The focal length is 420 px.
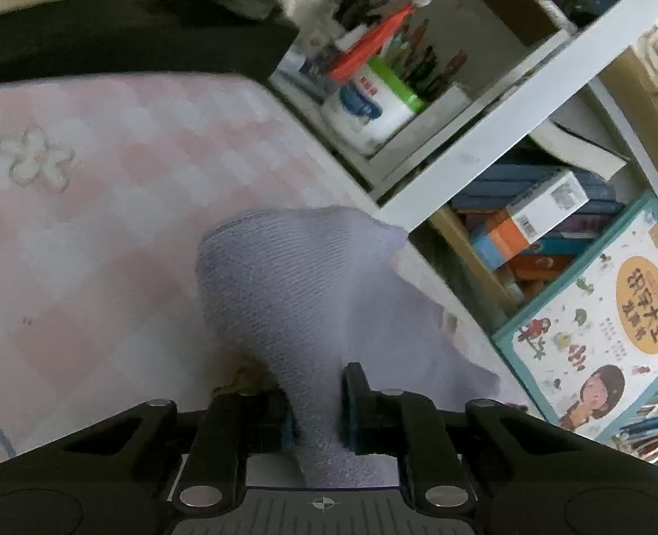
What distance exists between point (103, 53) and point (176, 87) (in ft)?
0.237

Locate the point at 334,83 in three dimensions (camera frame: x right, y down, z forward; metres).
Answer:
(0.006, -0.226, 0.483)

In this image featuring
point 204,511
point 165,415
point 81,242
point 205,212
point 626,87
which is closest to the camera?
point 204,511

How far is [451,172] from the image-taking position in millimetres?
405

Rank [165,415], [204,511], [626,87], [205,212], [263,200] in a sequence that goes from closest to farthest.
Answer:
[204,511], [165,415], [205,212], [263,200], [626,87]

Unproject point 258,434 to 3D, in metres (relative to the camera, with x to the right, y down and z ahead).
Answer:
(-0.016, 0.038, 0.090)

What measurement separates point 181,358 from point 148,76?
0.206 meters

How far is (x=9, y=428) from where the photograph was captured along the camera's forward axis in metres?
0.085

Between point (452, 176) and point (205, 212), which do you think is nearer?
point (205, 212)

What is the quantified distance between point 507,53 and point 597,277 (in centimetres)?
39.6

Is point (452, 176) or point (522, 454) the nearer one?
point (522, 454)

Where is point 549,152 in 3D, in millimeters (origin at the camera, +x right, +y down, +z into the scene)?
(246, -129, 410)

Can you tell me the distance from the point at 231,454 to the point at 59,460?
34 mm

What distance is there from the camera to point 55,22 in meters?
0.175

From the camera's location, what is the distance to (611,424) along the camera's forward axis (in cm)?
44.4

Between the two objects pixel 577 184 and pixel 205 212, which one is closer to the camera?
pixel 205 212

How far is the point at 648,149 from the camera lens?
423mm

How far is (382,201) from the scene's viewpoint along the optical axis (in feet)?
1.477

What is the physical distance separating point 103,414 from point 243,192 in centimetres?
17.1

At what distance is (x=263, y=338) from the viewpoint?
0.129m

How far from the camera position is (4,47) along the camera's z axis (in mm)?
147

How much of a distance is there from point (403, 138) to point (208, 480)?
0.468 meters

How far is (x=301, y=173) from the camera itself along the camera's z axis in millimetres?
343
